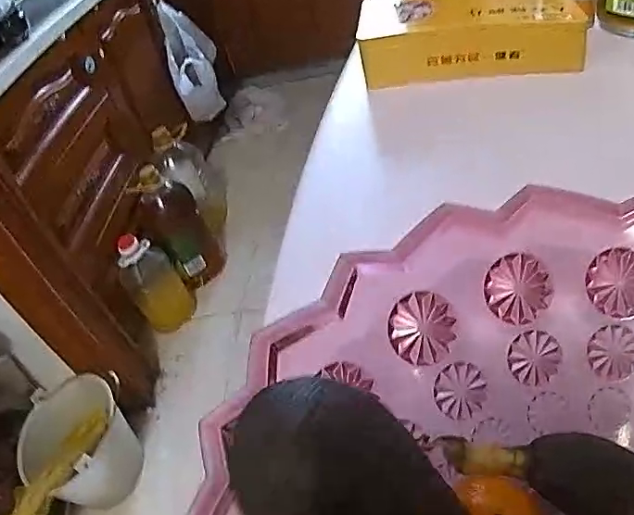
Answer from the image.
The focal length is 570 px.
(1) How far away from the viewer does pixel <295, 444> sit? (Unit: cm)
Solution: 13.6 cm
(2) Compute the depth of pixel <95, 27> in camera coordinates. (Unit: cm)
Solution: 125.6 cm
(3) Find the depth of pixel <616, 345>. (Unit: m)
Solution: 0.207 m
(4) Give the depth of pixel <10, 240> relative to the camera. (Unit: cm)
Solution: 89.0 cm
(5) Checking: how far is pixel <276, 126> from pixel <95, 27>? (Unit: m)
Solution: 0.779 m
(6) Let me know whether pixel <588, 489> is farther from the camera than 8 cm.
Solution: yes
